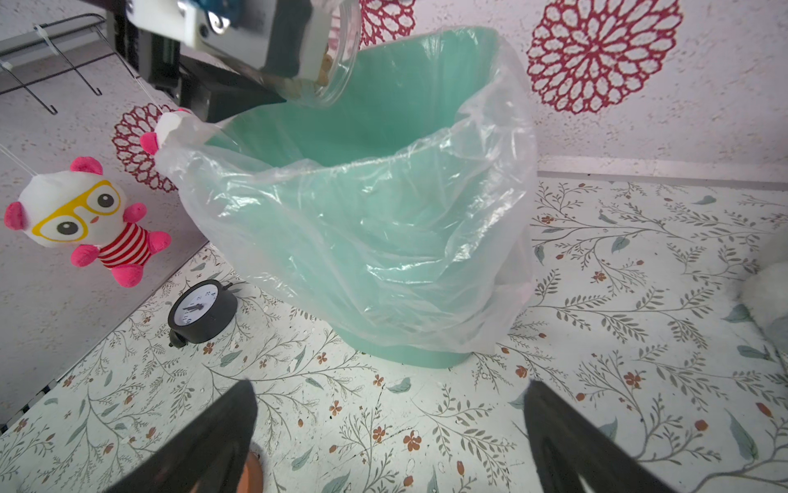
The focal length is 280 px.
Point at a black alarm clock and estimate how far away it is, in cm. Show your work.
Pixel: (203, 309)
Opposite edges: (194, 285), (208, 340)
Size in pixels = √((208 − 194)² + (340 − 285)²) = 57 px
Real size ≈ 9.2 cm
Depth = focal length × real size ÷ size in pixels = 280 × 9.2 ÷ 57 = 45.2 cm
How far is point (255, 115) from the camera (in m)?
0.247
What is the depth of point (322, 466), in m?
0.279
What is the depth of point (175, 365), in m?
0.411
